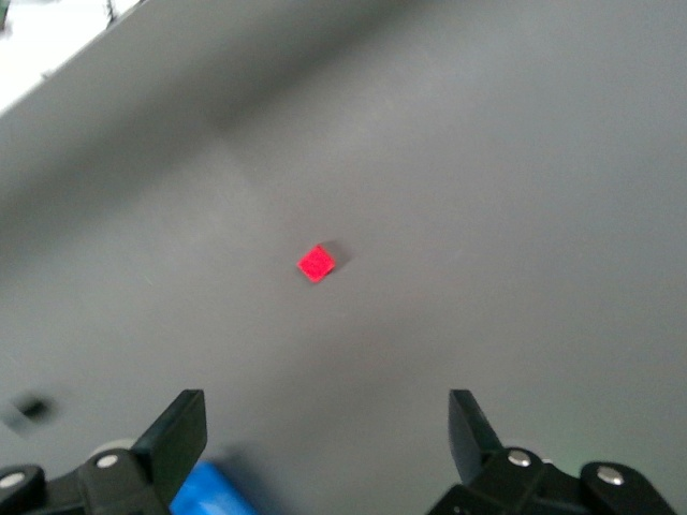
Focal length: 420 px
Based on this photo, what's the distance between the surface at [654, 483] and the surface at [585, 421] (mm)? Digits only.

150

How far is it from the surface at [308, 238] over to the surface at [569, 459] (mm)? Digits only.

525

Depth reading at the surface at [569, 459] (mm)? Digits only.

636

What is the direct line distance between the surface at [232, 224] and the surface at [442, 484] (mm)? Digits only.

519

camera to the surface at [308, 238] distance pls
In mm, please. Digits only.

598

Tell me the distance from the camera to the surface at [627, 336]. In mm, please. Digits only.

599

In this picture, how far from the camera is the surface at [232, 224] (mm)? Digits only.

599

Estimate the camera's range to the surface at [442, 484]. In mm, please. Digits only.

654

